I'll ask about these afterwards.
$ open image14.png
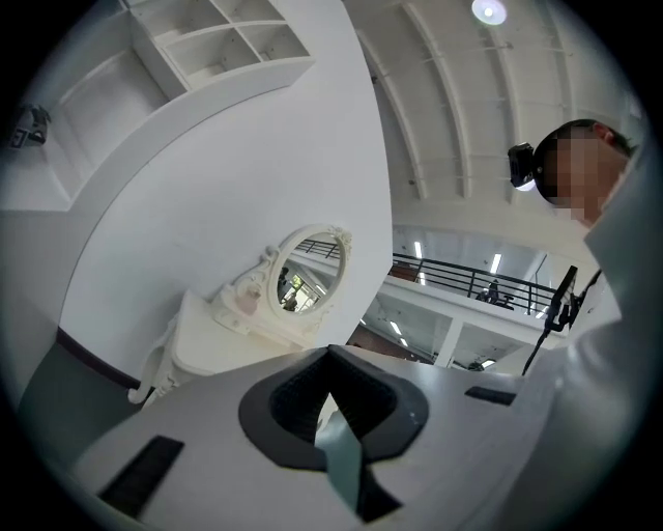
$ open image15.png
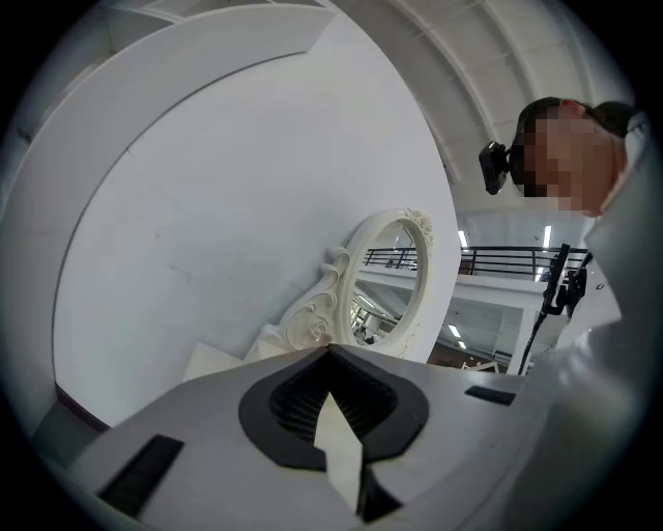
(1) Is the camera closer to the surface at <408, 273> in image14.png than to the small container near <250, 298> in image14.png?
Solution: No.
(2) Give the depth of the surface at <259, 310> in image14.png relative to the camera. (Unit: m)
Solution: Around 0.77 m.
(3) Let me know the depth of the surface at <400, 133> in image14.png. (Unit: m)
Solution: Around 3.64 m.
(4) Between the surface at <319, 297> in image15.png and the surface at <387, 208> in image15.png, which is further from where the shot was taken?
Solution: The surface at <387, 208> in image15.png.
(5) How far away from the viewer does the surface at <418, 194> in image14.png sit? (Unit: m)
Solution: Around 4.77 m.
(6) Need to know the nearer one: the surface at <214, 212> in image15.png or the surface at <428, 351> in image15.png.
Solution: The surface at <214, 212> in image15.png.
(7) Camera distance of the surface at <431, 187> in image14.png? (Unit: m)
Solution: Around 4.34 m.
